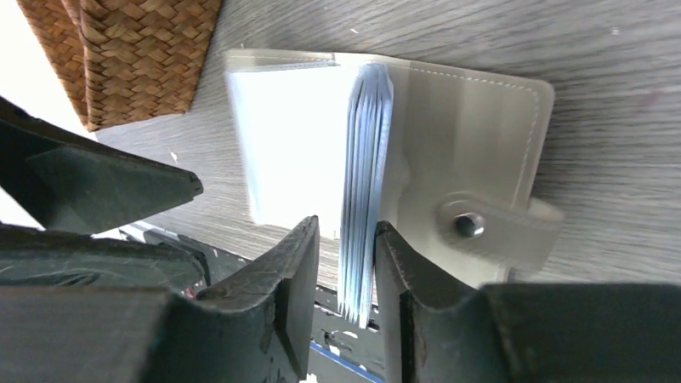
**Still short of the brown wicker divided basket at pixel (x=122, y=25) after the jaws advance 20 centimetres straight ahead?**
No.

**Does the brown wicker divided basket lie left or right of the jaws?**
Left.

